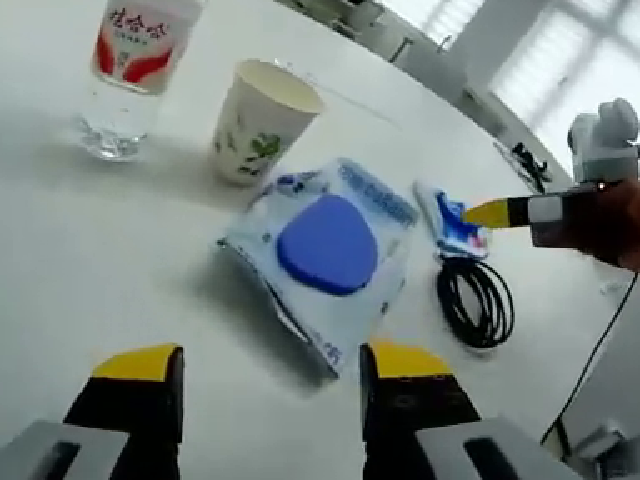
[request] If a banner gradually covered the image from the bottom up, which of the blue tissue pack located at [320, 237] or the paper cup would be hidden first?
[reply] the blue tissue pack
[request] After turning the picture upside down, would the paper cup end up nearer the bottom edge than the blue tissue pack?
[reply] yes
